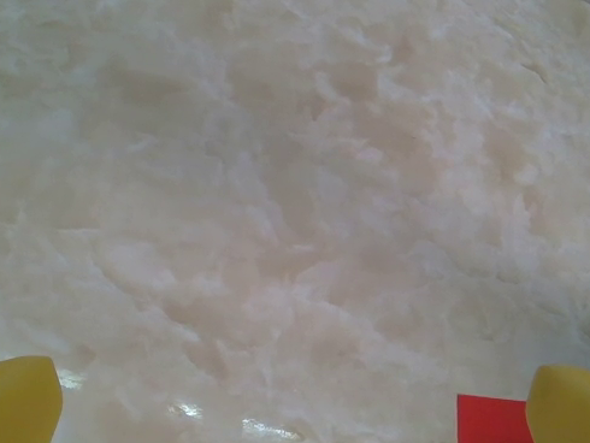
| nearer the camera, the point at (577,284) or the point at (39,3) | point at (39,3) |
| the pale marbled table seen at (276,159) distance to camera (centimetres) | 31.0 |
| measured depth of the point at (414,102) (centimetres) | 35.6 |
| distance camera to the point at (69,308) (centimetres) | 25.2 |
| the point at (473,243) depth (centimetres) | 33.6 |
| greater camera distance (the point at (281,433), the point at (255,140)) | point at (255,140) |
